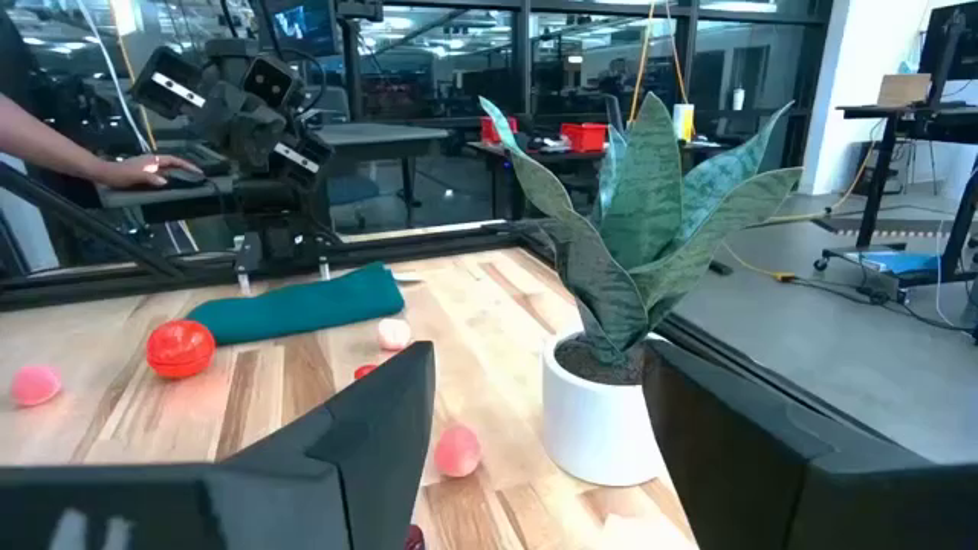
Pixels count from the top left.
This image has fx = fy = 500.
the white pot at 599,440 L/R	right
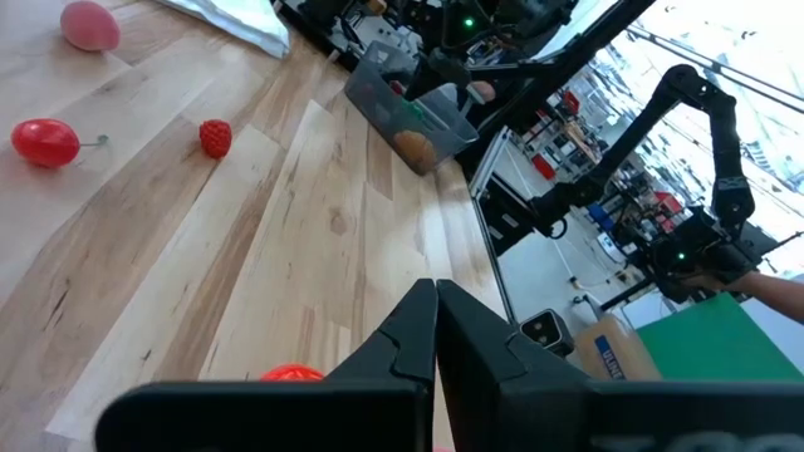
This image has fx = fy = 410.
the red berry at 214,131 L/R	left
